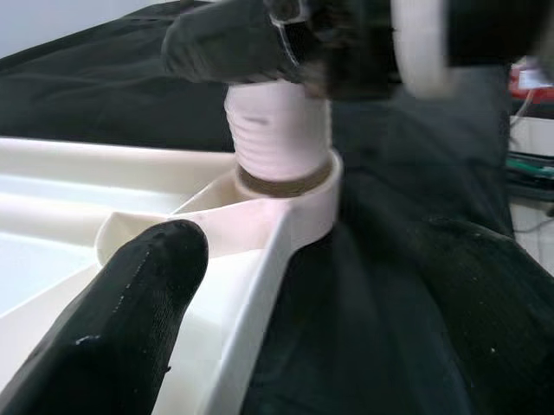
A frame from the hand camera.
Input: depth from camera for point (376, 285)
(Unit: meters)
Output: About 0.182 meters from the camera.
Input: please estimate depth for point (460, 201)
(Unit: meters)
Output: The depth is 0.224 meters.
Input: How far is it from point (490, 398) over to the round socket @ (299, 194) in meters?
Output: Estimated: 0.132 meters.
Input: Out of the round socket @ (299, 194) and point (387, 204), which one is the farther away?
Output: point (387, 204)
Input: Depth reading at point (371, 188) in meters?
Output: Approximately 0.241 meters.
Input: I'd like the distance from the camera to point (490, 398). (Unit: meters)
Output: Close to 0.068 meters.
